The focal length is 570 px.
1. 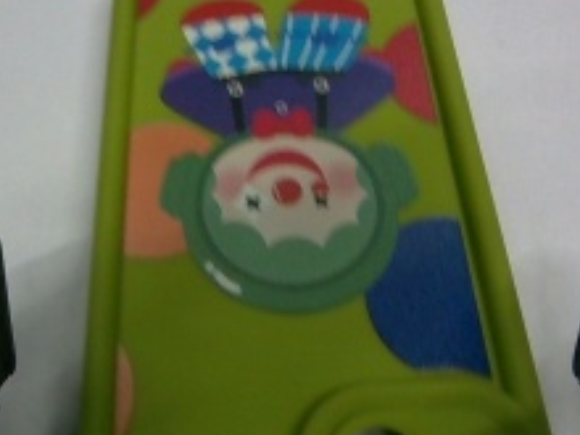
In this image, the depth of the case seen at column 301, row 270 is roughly 105mm.
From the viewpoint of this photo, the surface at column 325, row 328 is 100mm away.
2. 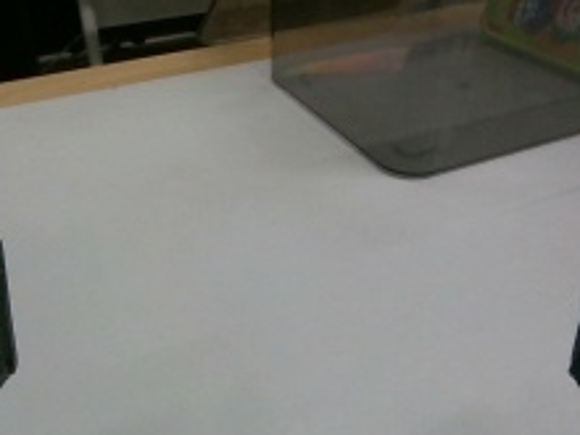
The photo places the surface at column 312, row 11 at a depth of 337mm.
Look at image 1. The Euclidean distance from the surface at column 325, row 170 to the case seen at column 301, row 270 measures 22mm.
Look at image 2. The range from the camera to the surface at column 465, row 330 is 226mm.
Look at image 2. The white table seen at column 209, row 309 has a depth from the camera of 229mm.
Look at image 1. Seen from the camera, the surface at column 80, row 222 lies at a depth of 121mm.
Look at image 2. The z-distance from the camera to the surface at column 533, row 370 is 211mm.
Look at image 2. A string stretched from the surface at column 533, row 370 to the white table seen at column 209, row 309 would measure 123mm.
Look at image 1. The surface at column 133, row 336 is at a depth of 98mm.
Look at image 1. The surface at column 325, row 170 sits 115mm from the camera.
